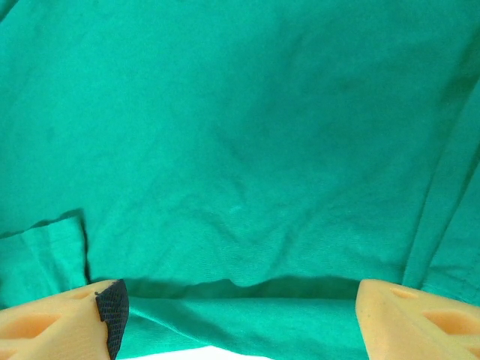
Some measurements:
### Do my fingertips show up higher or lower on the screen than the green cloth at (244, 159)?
In the shot, the fingertips appear lower than the green cloth at (244, 159).

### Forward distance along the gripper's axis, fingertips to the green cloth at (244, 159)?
About 11.2 centimetres along the axis.

